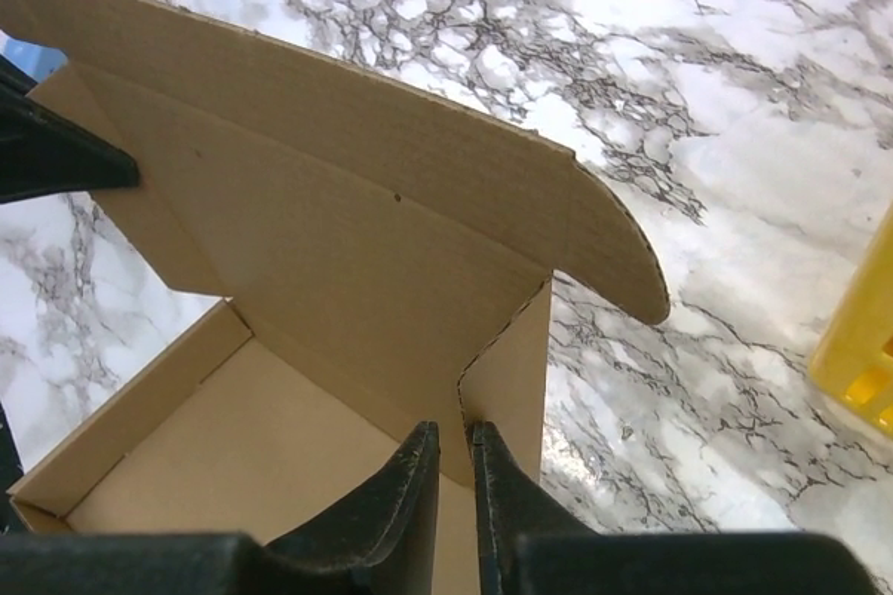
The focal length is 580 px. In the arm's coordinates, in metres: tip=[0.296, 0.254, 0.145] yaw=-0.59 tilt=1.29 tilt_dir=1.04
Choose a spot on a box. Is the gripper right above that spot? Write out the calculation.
Box: at (380, 230)
Where the gripper would land: (518, 514)
Gap right in the picture ≈ -0.016 m
Gap up in the picture ≈ 0.052 m
Picture right, in the arm's axes = (cos(yaw), sin(yaw)) = (cos(-0.59), sin(-0.59)) = (0.831, -0.556)
Picture up, in the arm's axes = (-sin(yaw), cos(yaw)) = (0.556, 0.831)
Move = gap right × picture right + gap up × picture up = -0.016 × (0.831, -0.556) + 0.052 × (0.556, 0.831) = (0.016, 0.052) m
New position = tip + move = (0.296, 0.254) + (0.016, 0.052) = (0.312, 0.306) m
Length of the move = √(0.016² + 0.052²) = 0.054 m
Lined up (within 0.02 m)? 0.054 ≥ 0.02, so no
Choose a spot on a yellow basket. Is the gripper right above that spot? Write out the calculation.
Yellow basket: at (881, 356)
Where the gripper would land: (518, 514)
Gap right in the picture ≈ 0.133 m
Gap up in the picture ≈ 0.036 m
Picture right, in the arm's axes = (cos(yaw), sin(yaw)) = (cos(-0.59), sin(-0.59)) = (0.831, -0.556)
Picture up, in the arm's axes = (-sin(yaw), cos(yaw)) = (0.556, 0.831)
Move = gap right × picture right + gap up × picture up = 0.133 × (0.831, -0.556) + 0.036 × (0.556, 0.831) = (0.131, -0.044) m
New position = tip + move = (0.296, 0.254) + (0.131, -0.044) = (0.427, 0.210) m
Length of the move = √(0.131² + (-0.044)²) = 0.138 m
Lined up (within 0.02 m)? 0.138 ≥ 0.02, so no
